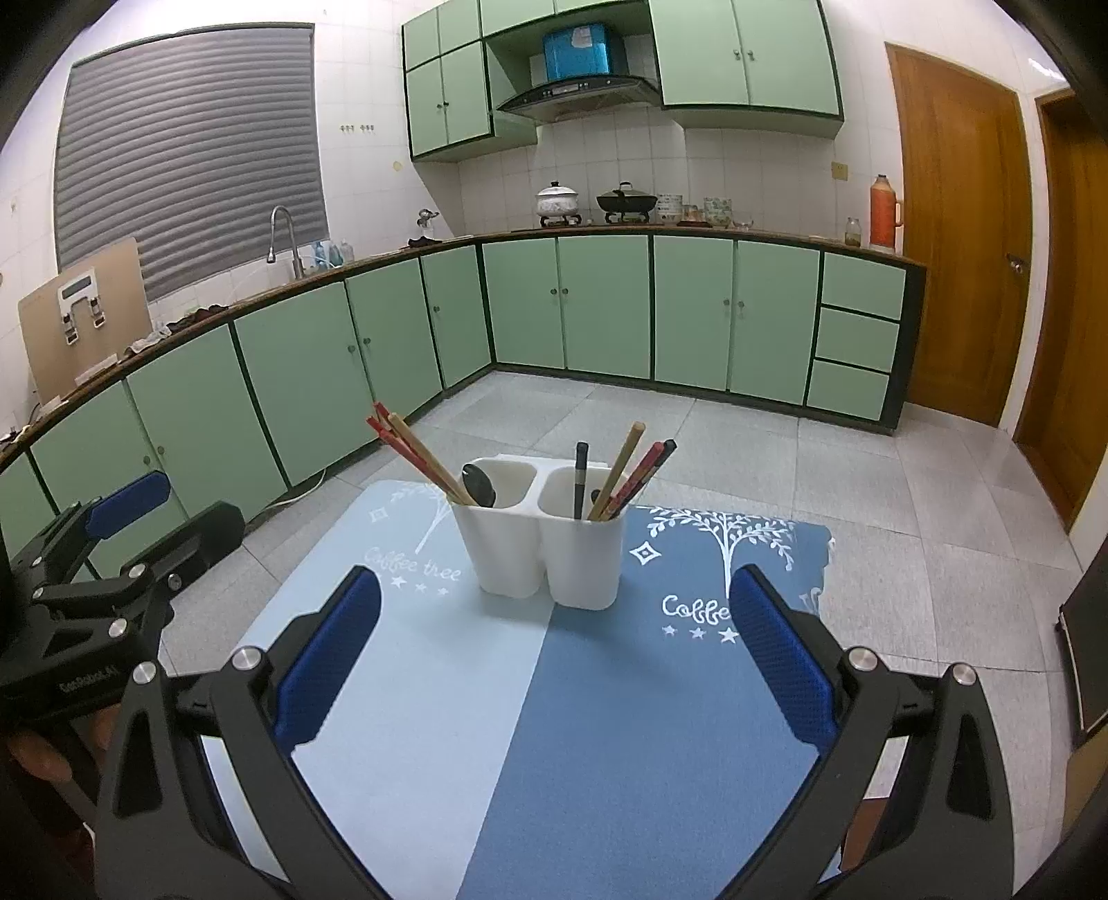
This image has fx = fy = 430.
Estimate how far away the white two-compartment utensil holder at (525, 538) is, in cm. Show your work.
True size ~ 14.1 cm
Edges: (456, 520), (621, 540)
Size in the image = sqrt((621 - 456)**2 + (540 - 520)**2) = 166 px
Depth = focal length * true size / size in the image = 430 * 14.1 / 166 = 36.5 cm
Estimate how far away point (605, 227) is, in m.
1.687
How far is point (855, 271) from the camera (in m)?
1.229
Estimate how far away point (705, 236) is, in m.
1.491
